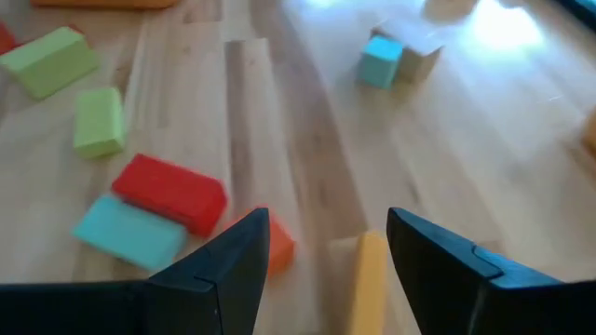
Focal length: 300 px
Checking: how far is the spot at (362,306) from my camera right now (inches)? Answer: 6
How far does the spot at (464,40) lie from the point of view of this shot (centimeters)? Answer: 33
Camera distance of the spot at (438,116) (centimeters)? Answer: 26
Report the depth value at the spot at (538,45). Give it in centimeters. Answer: 33
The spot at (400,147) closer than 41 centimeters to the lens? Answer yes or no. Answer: yes
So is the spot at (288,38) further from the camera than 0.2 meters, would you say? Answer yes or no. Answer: yes
